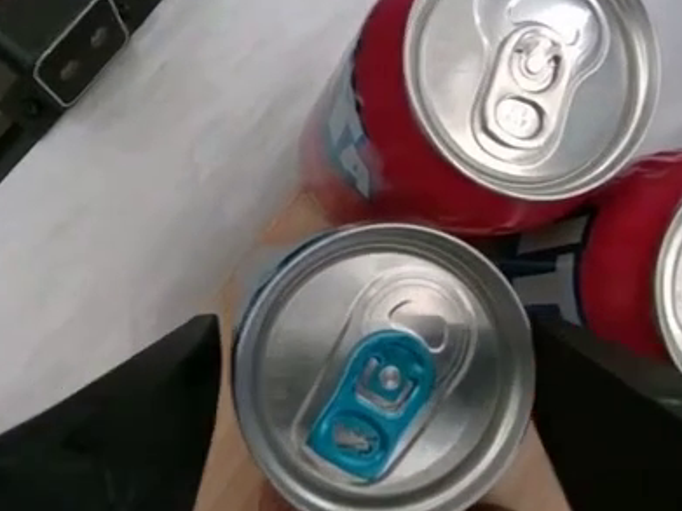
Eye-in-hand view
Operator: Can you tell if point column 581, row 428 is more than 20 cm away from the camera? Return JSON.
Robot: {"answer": false}
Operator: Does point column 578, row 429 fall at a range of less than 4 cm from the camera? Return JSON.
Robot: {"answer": false}
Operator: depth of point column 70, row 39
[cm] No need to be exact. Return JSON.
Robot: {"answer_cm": 21}
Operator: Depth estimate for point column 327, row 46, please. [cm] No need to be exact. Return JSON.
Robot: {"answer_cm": 27}
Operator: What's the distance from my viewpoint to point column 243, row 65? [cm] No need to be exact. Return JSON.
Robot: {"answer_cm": 27}
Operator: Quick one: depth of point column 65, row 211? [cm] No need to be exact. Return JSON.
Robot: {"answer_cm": 25}
